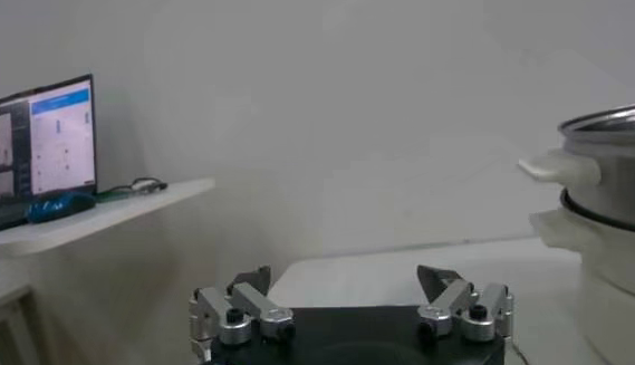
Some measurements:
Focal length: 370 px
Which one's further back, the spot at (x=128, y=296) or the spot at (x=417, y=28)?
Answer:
The spot at (x=128, y=296)
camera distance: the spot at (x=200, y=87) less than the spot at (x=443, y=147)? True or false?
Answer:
False
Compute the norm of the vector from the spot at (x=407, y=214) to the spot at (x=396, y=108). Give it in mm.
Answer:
202 mm
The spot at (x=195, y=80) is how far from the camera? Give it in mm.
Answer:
775 mm
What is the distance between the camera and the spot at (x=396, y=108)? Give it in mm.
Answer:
674 mm
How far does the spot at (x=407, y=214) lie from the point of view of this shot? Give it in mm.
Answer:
703 mm
